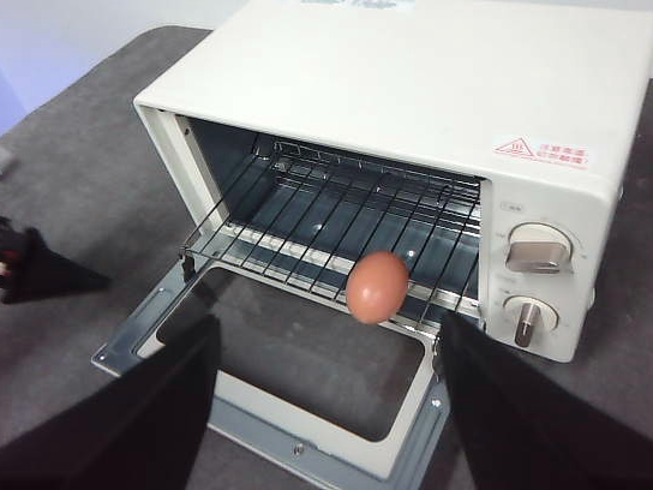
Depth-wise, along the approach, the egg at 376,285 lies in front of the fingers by 10.0in.
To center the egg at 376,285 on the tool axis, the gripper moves 1.4in right and 5.3in down.
